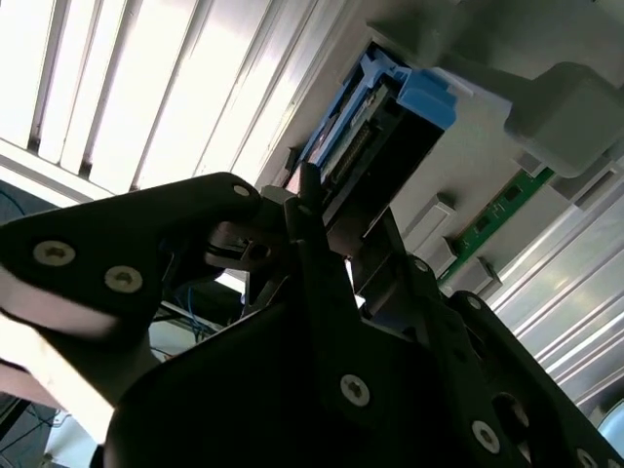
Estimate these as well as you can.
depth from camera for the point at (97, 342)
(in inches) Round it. 3 inches
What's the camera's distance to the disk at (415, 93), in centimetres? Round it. 11 centimetres
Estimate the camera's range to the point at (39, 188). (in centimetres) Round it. 31 centimetres
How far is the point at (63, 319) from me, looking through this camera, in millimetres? 64 millimetres
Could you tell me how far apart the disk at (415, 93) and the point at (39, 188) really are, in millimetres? 320 millimetres
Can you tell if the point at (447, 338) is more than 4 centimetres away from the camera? yep
